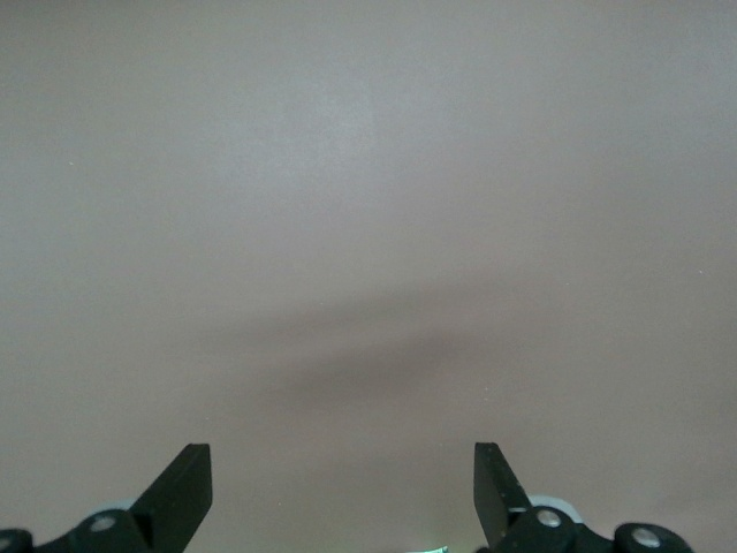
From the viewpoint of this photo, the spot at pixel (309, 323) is 60.1 cm away.
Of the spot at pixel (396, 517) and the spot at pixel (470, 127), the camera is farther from the spot at pixel (396, 517).
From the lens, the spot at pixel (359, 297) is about 59.8 cm away.
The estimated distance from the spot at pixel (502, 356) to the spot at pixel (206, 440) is 43.3 cm.
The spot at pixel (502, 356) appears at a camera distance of 62.6 cm.
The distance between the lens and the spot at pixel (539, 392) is 64.0 cm.
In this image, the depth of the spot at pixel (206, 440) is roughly 62.5 cm.
